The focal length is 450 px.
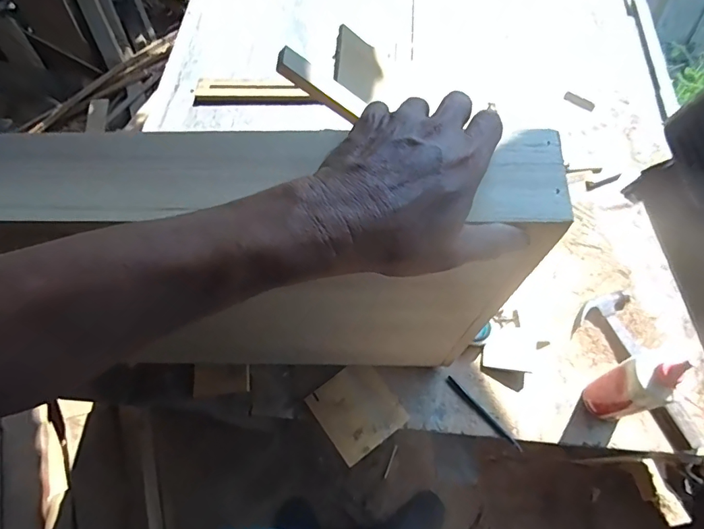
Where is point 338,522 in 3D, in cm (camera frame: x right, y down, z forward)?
(-3.3, 64.1, 111.8)

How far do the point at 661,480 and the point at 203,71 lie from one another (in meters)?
1.345

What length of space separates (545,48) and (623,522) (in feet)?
3.965

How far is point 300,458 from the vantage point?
114.4 cm

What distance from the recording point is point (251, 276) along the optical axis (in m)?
0.226

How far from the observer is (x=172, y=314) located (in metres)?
0.234

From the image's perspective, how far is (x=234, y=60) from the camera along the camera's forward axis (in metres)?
1.097

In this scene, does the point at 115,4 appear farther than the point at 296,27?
Yes

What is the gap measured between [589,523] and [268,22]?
4.948ft

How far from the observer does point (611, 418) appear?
2.248ft

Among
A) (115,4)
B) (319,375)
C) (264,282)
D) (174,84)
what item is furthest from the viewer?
(115,4)

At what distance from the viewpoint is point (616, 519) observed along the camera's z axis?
1.113 meters

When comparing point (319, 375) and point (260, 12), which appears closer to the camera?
point (319, 375)

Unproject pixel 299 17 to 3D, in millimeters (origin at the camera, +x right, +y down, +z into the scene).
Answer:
(-137, -640, 1168)

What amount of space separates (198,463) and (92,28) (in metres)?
1.819

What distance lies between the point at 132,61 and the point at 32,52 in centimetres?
36.0

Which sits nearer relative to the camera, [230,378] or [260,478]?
[230,378]

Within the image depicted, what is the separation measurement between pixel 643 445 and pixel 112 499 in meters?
1.151

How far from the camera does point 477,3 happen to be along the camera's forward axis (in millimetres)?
1194

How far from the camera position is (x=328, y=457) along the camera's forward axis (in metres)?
1.144

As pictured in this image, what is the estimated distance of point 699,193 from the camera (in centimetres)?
20.0

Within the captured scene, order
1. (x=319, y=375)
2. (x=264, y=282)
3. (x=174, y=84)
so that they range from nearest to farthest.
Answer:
(x=264, y=282) < (x=319, y=375) < (x=174, y=84)

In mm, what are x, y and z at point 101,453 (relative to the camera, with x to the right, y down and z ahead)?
(-624, 471, 1120)
